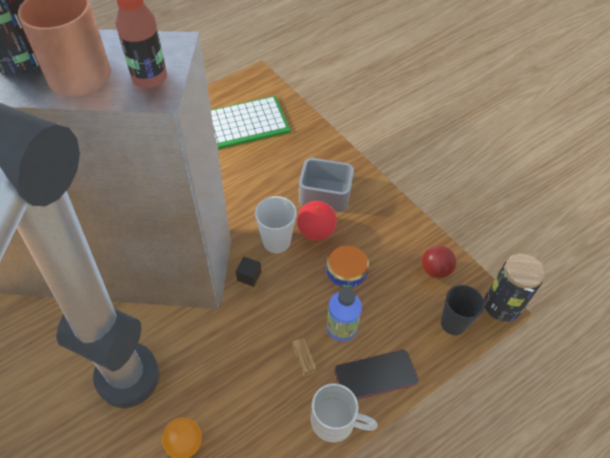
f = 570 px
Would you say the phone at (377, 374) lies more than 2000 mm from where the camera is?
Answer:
No.
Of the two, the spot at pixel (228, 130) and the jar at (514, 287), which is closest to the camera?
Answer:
The jar at (514, 287).
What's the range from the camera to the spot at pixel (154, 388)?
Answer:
1018 mm.
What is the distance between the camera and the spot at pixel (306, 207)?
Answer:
1182 mm.
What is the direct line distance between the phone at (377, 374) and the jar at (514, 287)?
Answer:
285 mm.
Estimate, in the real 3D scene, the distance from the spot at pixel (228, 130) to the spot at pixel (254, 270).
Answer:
421 mm.
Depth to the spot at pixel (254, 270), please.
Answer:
1130 mm.
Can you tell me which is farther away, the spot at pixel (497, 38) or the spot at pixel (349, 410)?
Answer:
The spot at pixel (497, 38).
